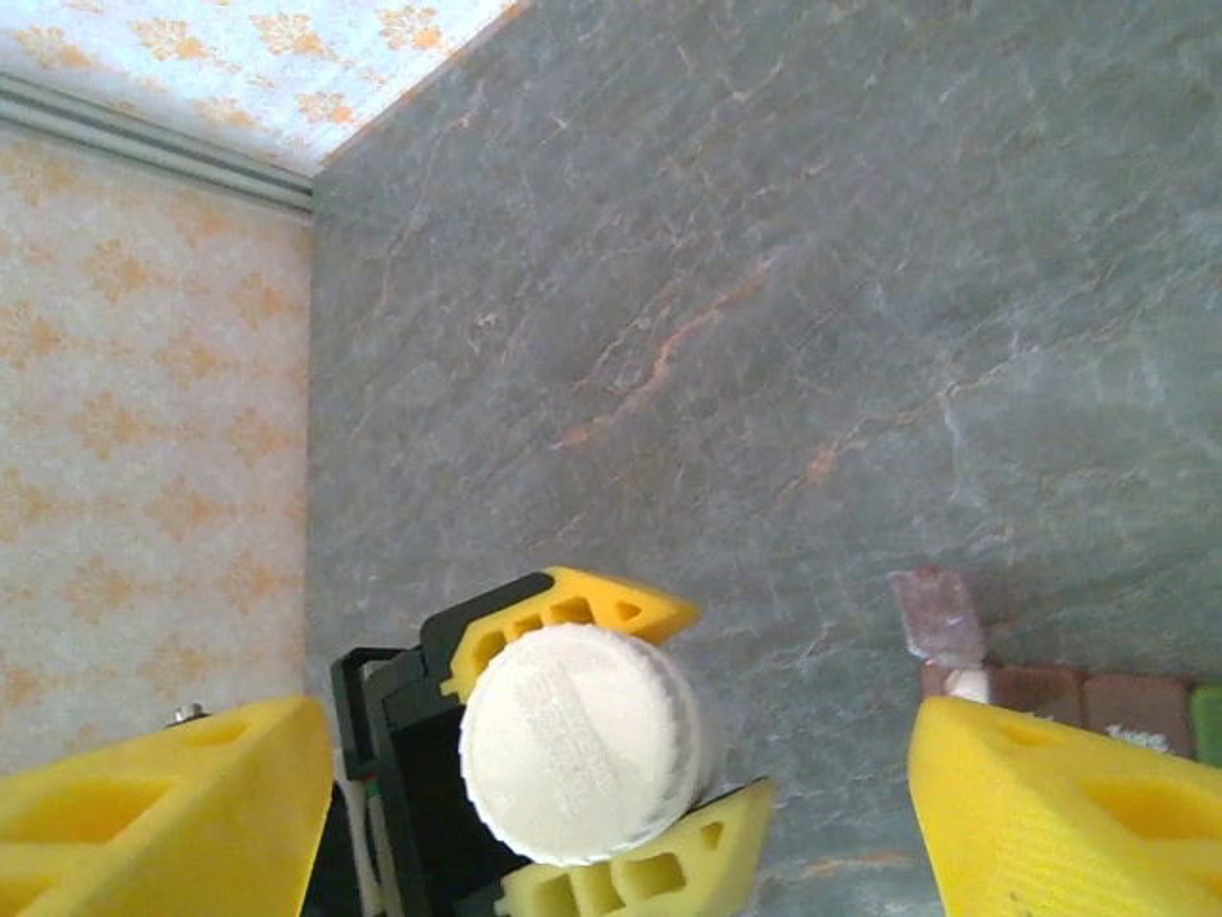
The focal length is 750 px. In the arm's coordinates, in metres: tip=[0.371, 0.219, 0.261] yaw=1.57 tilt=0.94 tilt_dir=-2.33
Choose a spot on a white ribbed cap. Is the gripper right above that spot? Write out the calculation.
White ribbed cap: at (583, 744)
Spot straight below the gripper: (1104, 613)
Error right in the picture ≈ -0.031 m
Error up in the picture ≈ -0.010 m
Picture right, in the arm's axes = (cos(yaw), sin(yaw)) = (cos(1.57), sin(1.57)) = (0.001, 1.000)
Picture up, in the arm's axes = (-sin(yaw), cos(yaw)) = (-1.000, 0.001)
Move = error right × picture right + error up × picture up = -0.031 × (0.001, 1.000) + (-0.010) × (-1.000, 0.001) = (0.010, -0.031) m
Target = tip + move = (0.371, 0.219) + (0.010, -0.031) = (0.381, 0.188) m
Distance to move = √(0.010² + (-0.031)²) = 0.033 m
Lined up (within 0.02 m)? 0.033 ≥ 0.02, so no
